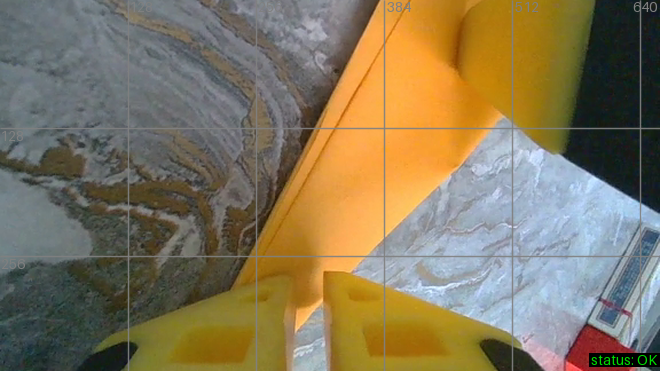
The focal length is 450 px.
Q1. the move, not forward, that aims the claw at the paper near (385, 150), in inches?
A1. 0.7 inches to the right, 1.0 inches up.

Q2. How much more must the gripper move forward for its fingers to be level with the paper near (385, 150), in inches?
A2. 0.7 inches.

